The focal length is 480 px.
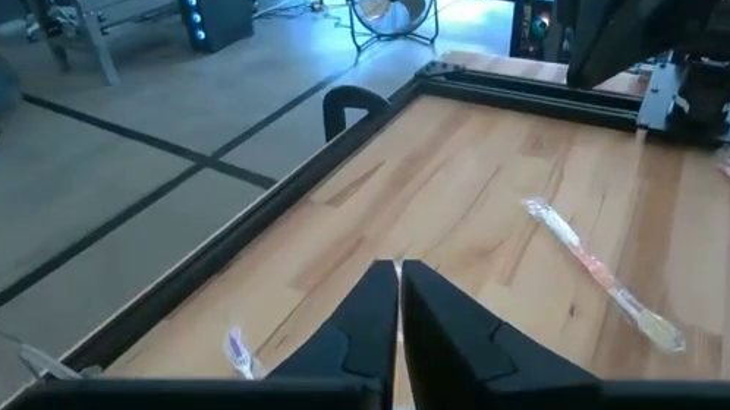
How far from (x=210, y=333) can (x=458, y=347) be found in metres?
0.370

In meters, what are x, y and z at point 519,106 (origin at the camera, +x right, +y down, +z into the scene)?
(0.217, -0.140, 0.666)

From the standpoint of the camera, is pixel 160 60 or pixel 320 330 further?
pixel 160 60

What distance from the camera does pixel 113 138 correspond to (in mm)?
2487

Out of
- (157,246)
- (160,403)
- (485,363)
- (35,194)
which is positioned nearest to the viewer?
(160,403)

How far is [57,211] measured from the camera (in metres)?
1.997

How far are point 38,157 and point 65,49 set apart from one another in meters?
1.703

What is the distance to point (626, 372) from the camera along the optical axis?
34.5 centimetres

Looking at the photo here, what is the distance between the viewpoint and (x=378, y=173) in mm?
568

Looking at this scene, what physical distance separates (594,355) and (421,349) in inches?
12.89

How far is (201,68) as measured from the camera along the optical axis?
3237 mm

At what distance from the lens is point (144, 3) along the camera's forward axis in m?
3.610

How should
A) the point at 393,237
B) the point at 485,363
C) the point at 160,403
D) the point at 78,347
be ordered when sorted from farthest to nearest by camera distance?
the point at 393,237
the point at 78,347
the point at 485,363
the point at 160,403

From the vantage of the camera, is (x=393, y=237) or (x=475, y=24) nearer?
(x=393, y=237)

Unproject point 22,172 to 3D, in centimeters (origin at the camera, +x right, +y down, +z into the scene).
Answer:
(-166.8, -16.1, 227.1)

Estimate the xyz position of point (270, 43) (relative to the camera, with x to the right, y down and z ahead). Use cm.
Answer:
(-71.7, -122.6, 354.1)

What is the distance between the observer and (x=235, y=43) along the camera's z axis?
358.1 centimetres

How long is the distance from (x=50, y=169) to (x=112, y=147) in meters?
0.295

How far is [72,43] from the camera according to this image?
11.475ft

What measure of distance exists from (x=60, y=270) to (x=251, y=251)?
1.585m

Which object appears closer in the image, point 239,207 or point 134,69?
point 239,207

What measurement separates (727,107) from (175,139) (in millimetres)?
2355

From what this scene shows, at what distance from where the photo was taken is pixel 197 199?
6.535 ft
